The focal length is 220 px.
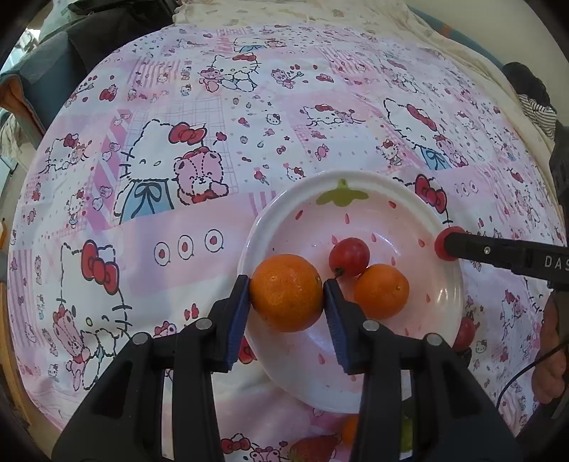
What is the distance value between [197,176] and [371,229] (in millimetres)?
159

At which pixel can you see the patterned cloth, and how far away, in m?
(178,178), 0.162 m

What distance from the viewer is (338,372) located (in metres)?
0.135

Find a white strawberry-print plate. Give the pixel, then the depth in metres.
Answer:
(359, 180), 0.187 metres

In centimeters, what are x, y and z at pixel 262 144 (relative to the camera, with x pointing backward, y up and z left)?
(-20.1, 8.2, 2.3)

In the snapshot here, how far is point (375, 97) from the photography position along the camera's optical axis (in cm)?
26.7

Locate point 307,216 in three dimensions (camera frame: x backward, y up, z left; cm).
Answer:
(-17.8, 0.9, -1.7)

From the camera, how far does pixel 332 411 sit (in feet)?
0.342

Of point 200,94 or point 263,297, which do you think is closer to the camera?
point 263,297

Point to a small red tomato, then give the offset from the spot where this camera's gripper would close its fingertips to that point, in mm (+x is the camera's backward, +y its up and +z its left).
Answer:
(349, 257), offset (-22, 14, -46)

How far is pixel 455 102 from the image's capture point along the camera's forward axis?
1.040ft

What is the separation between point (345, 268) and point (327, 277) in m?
0.022

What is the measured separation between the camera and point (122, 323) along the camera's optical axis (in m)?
0.123

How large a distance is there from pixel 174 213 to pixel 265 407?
159 millimetres

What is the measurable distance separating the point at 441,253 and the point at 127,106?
0.372 m

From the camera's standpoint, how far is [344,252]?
15.4 cm

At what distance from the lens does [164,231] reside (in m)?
0.151

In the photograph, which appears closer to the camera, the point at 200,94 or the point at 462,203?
the point at 462,203

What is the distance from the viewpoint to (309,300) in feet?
0.328
